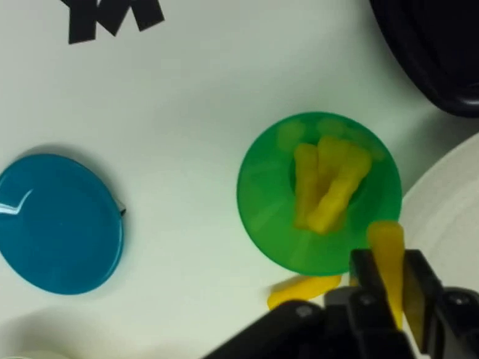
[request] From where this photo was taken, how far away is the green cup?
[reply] 240 mm.
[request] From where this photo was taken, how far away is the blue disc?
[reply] 314 mm.
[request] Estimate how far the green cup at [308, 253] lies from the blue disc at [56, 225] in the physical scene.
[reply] 189 mm.
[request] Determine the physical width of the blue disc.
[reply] 100 mm.
